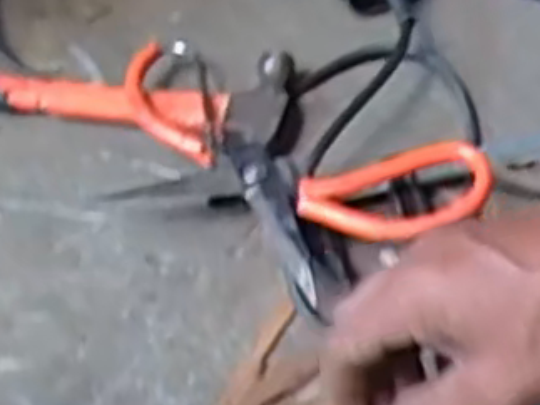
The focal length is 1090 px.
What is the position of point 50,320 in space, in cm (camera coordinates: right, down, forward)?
(-11.2, 6.0, 55.4)

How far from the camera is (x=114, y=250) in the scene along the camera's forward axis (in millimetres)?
576

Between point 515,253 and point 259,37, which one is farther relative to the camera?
point 259,37

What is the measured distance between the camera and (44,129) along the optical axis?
0.622 metres

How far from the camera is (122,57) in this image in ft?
2.154

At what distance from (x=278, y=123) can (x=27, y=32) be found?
0.583 feet

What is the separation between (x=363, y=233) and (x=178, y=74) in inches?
6.54

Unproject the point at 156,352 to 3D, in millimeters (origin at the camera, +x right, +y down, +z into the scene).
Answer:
(-57, 75, 544)

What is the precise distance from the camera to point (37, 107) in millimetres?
624

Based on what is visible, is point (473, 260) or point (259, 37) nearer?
point (473, 260)

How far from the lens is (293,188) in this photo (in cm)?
57.3

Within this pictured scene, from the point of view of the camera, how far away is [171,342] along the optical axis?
21.51 inches

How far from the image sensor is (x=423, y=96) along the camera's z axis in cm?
64.5

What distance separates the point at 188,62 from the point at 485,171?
0.644 ft

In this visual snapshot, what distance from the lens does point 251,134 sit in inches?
22.83

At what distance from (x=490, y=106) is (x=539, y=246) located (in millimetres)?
268

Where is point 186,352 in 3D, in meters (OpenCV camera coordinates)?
(-0.042, 0.075, 0.544)

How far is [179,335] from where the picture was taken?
54.8cm

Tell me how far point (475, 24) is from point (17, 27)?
0.283 m

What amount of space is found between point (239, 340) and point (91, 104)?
6.60 inches

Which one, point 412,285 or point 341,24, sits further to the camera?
point 341,24
